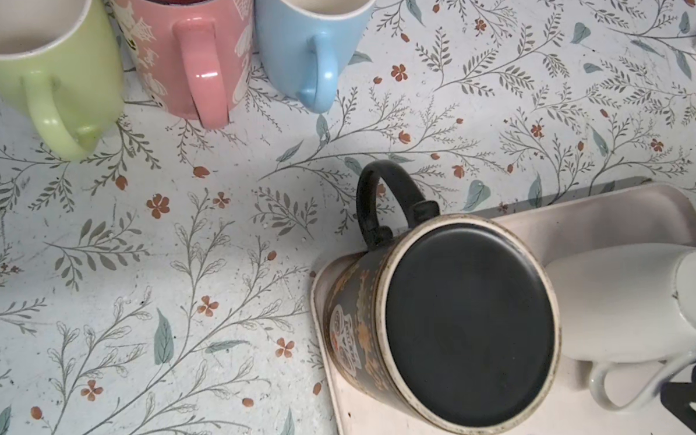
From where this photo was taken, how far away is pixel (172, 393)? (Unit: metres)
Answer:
0.253 m.
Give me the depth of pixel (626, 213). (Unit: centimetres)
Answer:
38.6 cm.
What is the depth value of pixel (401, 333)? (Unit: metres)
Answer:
0.187 m.
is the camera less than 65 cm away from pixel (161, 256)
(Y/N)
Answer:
Y.
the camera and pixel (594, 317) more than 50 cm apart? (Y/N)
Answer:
N.
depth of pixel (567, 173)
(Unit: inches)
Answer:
15.2 in.
